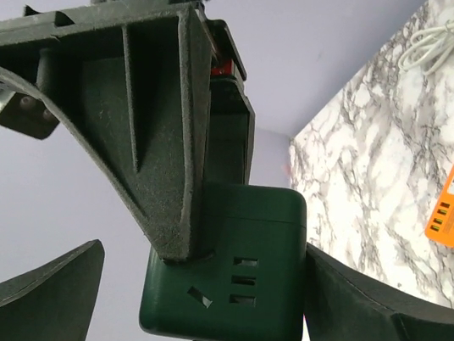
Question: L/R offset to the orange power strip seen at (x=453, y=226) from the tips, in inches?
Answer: The arm's lateral step to align the jaws with the orange power strip seen at (x=453, y=226) is 11.7 inches to the right.

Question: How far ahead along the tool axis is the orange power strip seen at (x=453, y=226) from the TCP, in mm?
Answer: To be level with the orange power strip seen at (x=453, y=226), the gripper must still advance 154 millimetres.

